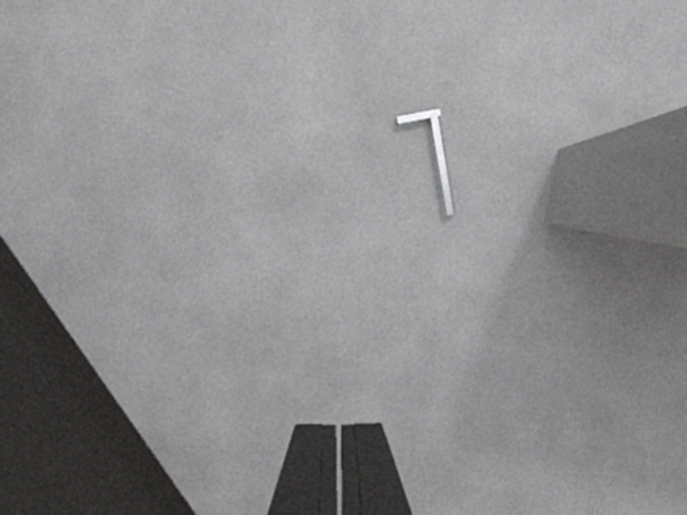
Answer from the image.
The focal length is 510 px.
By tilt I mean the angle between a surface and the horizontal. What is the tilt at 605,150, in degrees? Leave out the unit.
90
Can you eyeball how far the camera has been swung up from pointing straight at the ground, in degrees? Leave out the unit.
5
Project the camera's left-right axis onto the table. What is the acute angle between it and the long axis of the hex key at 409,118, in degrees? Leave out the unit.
80
